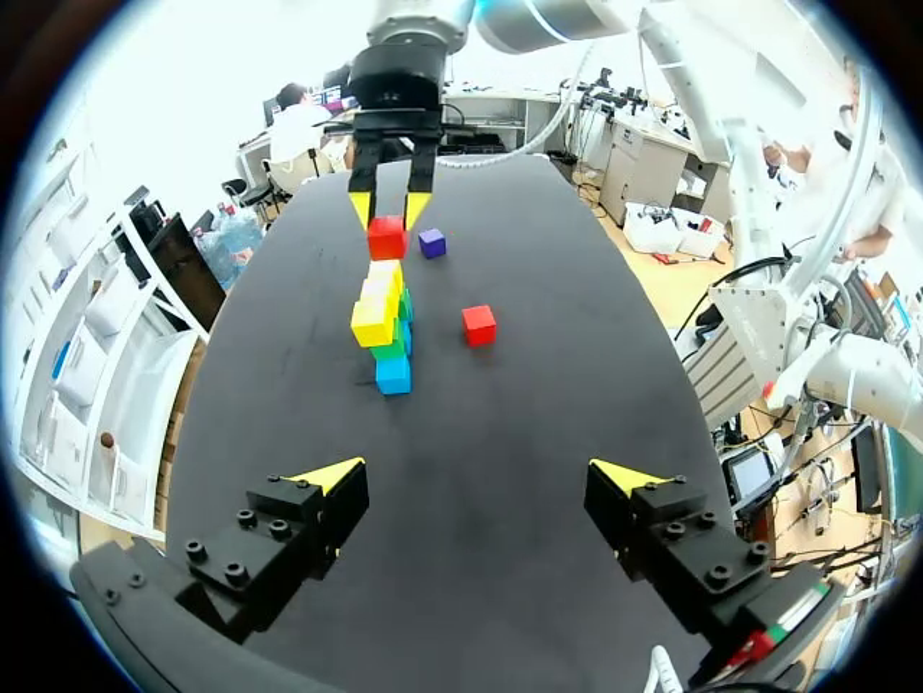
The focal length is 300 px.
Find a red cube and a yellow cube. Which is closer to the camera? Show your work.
Red cube: at (479, 321), depth ≈ 32.6 cm
Yellow cube: at (372, 328), depth ≈ 25.2 cm
Compare the depths: 25.2 < 32.6
Closer to the camera: yellow cube
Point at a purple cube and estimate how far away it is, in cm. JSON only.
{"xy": [430, 238], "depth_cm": 41.3}
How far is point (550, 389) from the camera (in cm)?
31.3
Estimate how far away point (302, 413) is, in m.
0.295
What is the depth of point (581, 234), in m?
0.478
